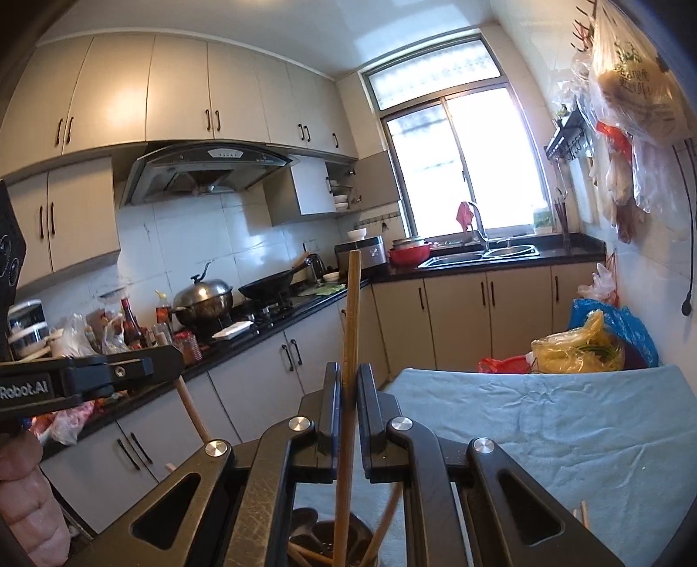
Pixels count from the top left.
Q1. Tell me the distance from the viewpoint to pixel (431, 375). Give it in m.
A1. approximately 0.558 m

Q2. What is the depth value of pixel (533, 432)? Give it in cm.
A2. approximately 30.1 cm

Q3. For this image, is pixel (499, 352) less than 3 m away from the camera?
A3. yep

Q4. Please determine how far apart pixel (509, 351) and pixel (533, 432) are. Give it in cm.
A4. approximately 118.4 cm

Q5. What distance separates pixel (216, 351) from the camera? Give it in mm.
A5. approximately 889 mm

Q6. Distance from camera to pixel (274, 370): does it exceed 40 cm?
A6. yep

